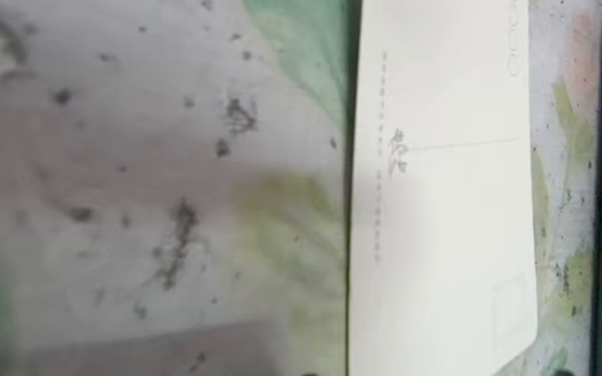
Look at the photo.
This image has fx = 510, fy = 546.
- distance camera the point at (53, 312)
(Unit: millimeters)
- ~81 mm
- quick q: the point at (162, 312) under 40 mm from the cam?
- no
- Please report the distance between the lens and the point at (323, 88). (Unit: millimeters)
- ~106 mm
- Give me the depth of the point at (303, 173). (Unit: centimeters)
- ~10.5 cm
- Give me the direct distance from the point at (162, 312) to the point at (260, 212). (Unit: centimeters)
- ~2.1 cm
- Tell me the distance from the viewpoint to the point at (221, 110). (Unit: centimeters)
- ~9.2 cm
